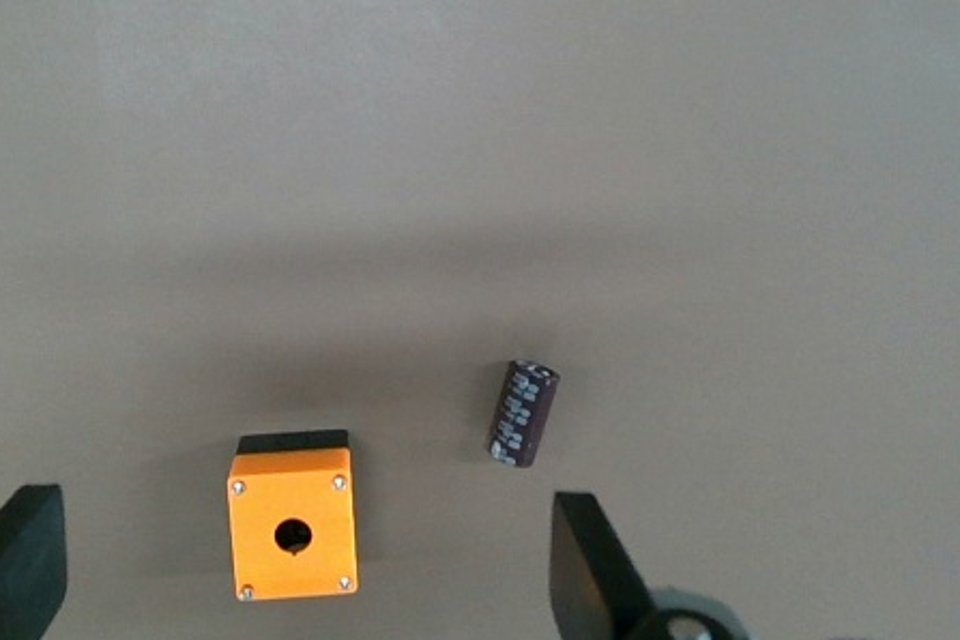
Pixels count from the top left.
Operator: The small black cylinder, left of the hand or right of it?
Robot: Right, that's it.
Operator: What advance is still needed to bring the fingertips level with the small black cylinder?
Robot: That'd be 33.9cm.
